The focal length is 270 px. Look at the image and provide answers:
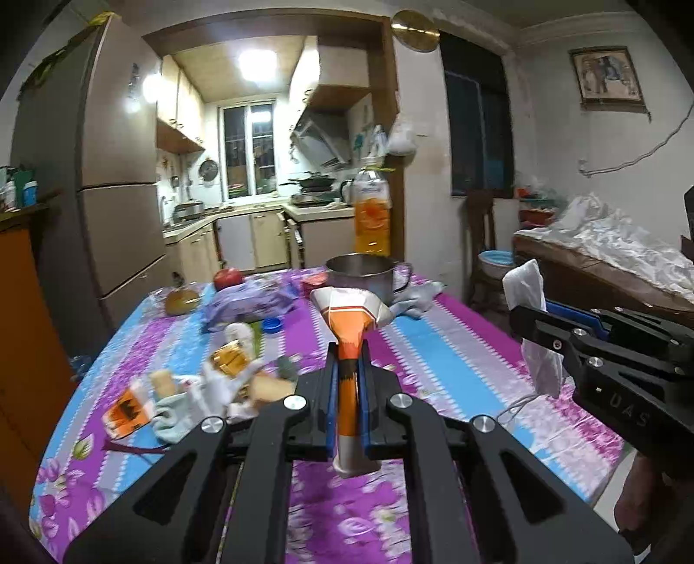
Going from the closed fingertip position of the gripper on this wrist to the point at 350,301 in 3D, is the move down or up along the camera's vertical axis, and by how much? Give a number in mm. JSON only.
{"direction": "up", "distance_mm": 28}

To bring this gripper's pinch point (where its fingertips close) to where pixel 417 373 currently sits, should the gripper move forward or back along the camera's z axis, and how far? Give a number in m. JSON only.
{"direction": "forward", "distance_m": 0.214}

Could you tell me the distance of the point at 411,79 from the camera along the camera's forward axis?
4.003ft

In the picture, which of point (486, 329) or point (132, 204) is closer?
point (486, 329)

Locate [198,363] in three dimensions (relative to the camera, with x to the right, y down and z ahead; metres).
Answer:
(-0.240, 0.122, 0.363)

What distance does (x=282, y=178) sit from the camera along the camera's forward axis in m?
3.28

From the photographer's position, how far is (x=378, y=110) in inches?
55.74

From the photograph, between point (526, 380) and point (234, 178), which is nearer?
point (526, 380)

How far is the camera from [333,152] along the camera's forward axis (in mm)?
2153

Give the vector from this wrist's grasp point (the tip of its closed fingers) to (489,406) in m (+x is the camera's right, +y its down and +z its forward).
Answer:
(0.173, 0.112, 0.141)

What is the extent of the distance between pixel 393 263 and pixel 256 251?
2735mm

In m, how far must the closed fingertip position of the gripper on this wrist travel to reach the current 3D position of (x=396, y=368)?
0.25

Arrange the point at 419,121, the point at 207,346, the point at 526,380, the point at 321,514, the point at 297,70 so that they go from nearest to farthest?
the point at 321,514 → the point at 526,380 → the point at 207,346 → the point at 419,121 → the point at 297,70

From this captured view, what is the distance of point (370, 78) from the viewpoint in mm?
1385

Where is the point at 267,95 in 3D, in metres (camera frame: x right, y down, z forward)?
(-1.084, -2.547, 2.737)

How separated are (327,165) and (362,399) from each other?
2772 mm

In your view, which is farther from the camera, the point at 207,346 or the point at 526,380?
the point at 207,346

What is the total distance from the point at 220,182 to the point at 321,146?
1.52 meters

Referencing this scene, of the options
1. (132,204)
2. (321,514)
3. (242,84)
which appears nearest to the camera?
(321,514)

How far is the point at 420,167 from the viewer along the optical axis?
4.756 feet

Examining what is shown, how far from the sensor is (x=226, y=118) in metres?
2.73

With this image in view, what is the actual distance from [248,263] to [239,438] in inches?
124.60

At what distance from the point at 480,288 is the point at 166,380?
203.5 centimetres

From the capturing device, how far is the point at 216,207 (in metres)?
3.00

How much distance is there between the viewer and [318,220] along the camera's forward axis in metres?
1.66

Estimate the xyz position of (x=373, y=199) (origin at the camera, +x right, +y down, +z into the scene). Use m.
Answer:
(0.056, -0.200, 0.585)

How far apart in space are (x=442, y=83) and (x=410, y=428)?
6.325ft
